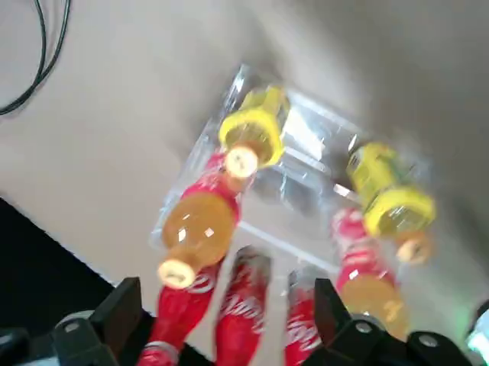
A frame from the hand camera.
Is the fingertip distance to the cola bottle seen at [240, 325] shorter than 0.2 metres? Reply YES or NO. YES
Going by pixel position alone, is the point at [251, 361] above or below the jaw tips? below
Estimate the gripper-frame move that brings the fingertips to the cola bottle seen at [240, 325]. right 0.001 metres, then down 0.102 metres, then forward 0.122 metres
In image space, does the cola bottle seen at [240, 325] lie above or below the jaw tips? below
